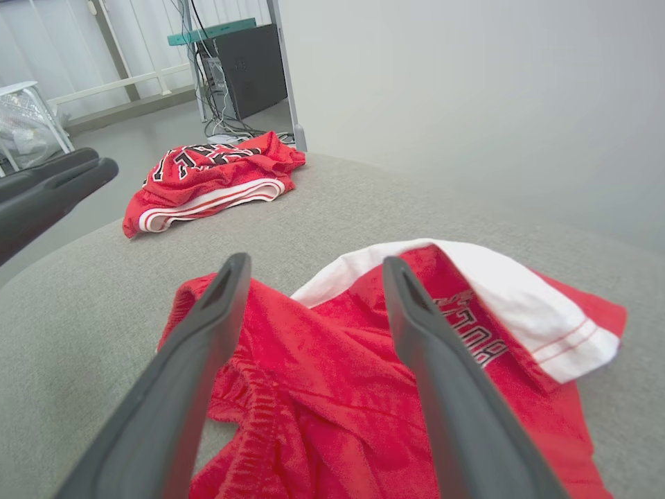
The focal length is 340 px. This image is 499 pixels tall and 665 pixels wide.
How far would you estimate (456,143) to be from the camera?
2.152 ft

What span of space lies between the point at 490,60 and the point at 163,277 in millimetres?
574

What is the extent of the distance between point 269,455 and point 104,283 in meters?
0.277

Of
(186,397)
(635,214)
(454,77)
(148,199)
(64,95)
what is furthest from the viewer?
(64,95)

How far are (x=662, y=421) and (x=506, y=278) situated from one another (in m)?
0.108

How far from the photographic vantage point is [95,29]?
2160 mm

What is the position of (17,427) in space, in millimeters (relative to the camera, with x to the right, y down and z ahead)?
(-217, 123, 216)

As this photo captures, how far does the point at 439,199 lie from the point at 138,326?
321 mm

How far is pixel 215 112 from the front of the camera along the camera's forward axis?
195.4 cm

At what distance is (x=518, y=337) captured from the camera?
0.159 meters

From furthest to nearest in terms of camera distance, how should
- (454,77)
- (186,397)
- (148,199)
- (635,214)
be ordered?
(454,77)
(635,214)
(148,199)
(186,397)

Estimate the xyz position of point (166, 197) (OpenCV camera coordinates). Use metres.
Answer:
(-0.188, -0.059, 0.375)

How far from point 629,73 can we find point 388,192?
347mm

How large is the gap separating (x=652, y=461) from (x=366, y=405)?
13.2 centimetres

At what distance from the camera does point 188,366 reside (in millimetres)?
68

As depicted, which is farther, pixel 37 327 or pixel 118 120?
pixel 118 120

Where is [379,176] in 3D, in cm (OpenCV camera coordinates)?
(6.3, -9.8, 45.2)

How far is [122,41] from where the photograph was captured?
2239mm

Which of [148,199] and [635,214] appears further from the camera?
[635,214]

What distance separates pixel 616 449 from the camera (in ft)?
0.514

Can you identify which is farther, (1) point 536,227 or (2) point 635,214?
(2) point 635,214

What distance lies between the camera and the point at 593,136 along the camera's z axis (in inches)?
19.03

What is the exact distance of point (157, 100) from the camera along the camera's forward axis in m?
2.471
